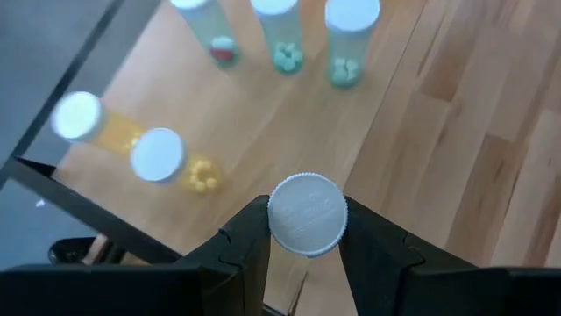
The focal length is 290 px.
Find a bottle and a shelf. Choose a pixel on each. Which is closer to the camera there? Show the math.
Bottle: at (306, 215), depth: about 9.1 cm
Shelf: at (262, 114), depth: about 19.7 cm
Depths: 9.1 < 19.7
Closer to the camera: bottle
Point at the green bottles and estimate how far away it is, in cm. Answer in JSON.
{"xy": [351, 21], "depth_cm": 13.8}
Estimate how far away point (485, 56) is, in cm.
33.4
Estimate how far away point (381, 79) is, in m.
0.191
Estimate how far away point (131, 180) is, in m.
0.198
